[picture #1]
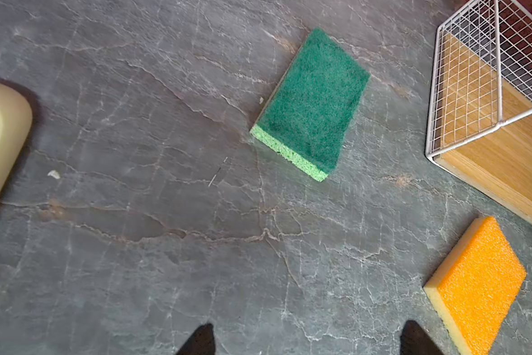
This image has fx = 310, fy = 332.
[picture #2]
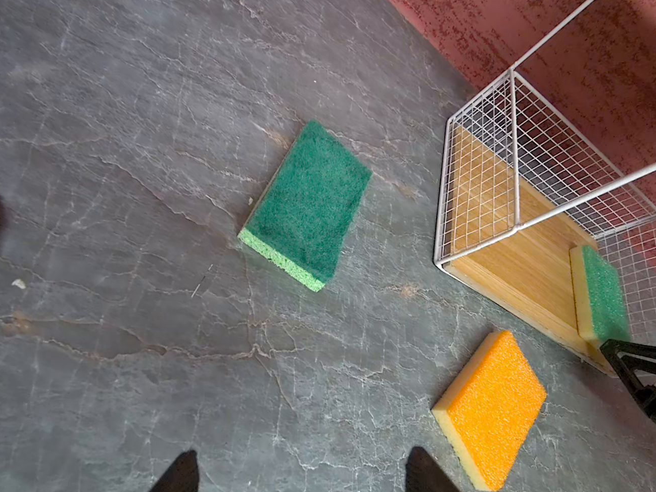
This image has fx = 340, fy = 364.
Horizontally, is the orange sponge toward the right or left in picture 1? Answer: right
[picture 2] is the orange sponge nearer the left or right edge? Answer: right
